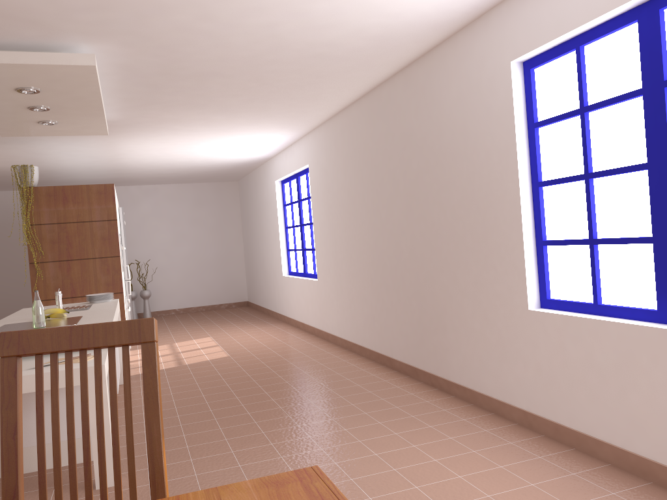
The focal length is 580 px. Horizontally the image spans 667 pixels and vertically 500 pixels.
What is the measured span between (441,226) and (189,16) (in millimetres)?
2180

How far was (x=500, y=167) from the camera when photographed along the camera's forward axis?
137 inches

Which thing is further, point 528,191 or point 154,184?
point 154,184

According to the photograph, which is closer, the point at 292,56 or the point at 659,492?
the point at 659,492

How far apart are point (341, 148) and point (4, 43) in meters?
3.28

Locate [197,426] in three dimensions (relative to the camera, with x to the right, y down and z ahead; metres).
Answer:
(-0.93, 1.21, 3.96)

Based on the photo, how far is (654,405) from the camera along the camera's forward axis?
2.57 meters

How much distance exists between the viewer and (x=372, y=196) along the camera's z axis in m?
5.32

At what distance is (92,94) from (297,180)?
4014 millimetres

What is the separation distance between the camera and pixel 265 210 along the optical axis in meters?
9.46

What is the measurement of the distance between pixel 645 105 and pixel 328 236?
14.0 feet

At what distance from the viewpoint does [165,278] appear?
11031 millimetres

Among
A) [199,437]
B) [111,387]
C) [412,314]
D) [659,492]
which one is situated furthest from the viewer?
[412,314]

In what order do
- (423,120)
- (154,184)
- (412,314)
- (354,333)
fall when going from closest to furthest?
(423,120), (412,314), (354,333), (154,184)

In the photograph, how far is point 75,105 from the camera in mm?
4343

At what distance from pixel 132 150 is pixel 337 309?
3.25 metres

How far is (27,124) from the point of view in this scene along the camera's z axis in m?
4.82

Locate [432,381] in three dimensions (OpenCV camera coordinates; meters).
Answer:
(0.77, 1.03, 4.50)

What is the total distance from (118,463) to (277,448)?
2.25 m

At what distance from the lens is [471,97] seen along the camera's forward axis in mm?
3703

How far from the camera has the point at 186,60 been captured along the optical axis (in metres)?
3.93

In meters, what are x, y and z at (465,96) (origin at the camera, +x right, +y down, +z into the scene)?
(0.86, -1.00, 3.77)
